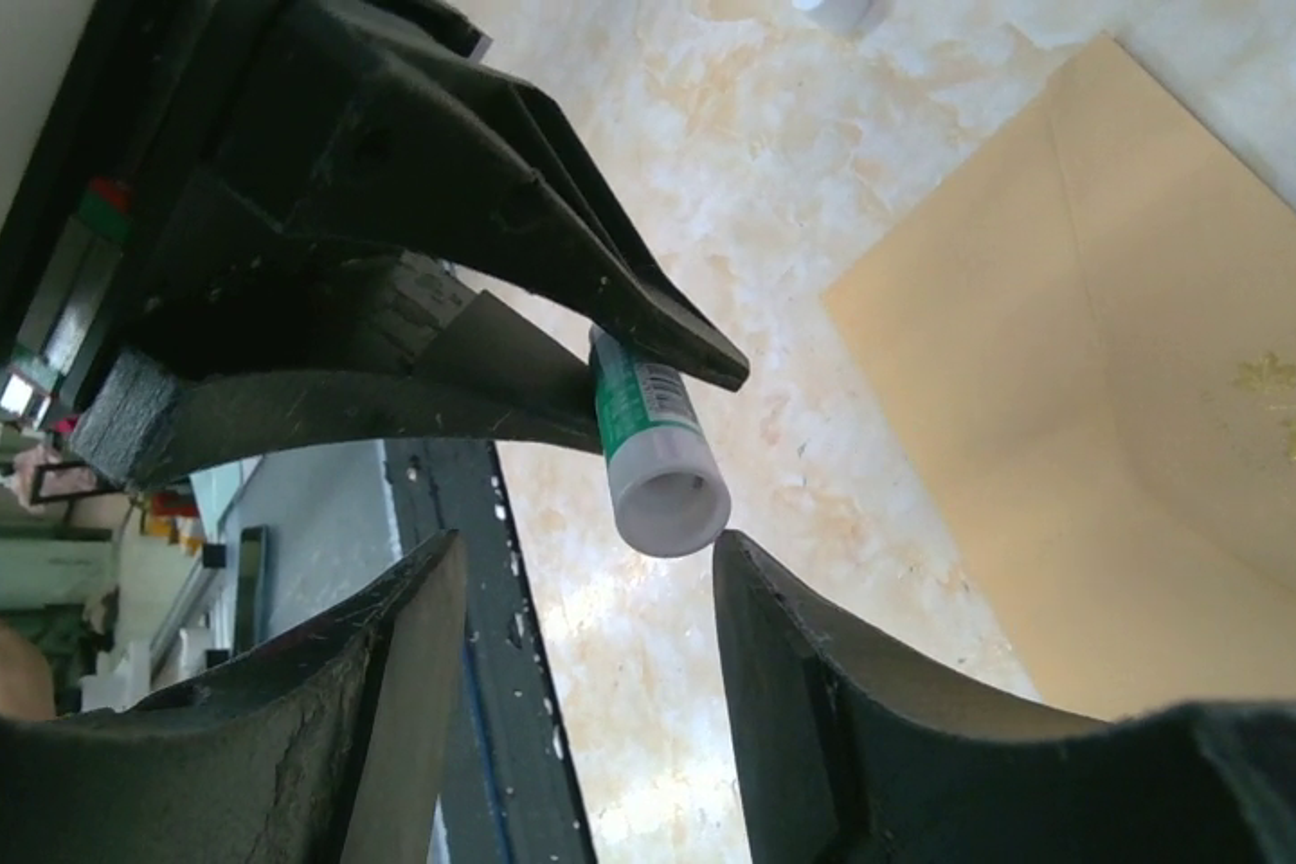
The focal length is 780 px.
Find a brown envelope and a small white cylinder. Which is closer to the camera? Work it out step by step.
Brown envelope: pixel (1068, 310), depth ≈ 21.1 cm
Small white cylinder: pixel (670, 499), depth ≈ 12.8 cm
Depths: 12.8 < 21.1
Closer to the camera: small white cylinder
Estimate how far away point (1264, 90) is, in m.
0.185
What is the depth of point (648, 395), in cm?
14.6
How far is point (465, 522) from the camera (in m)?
0.454
